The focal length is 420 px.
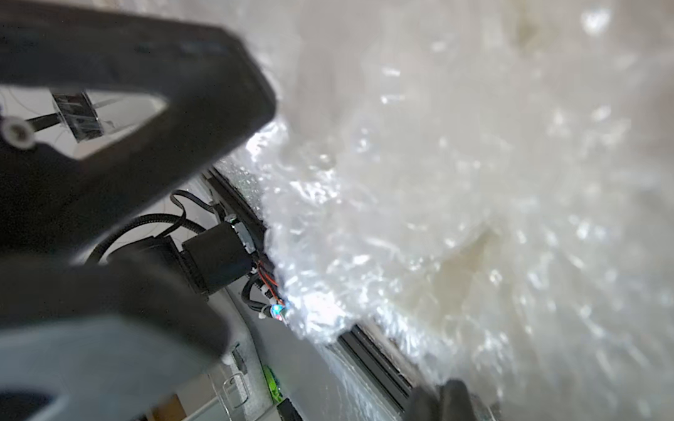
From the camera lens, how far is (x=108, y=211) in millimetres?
98

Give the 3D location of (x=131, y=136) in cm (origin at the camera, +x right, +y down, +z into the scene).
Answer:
(-3.6, -1.3, 8.7)

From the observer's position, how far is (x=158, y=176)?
0.284 ft

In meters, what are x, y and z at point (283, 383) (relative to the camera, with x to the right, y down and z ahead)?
(-0.088, 0.297, 0.867)

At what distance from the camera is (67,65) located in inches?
2.76

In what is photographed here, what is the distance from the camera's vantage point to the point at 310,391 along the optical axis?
26.74 inches

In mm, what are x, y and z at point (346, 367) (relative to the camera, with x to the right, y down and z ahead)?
(14, 143, 442)

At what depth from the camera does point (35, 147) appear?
0.334 feet

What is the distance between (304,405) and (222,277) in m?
0.366

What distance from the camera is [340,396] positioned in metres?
0.525

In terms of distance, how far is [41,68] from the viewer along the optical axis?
7.1cm

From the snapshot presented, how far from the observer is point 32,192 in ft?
0.329

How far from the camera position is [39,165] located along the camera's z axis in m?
0.101

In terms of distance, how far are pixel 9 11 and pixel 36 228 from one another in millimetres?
46
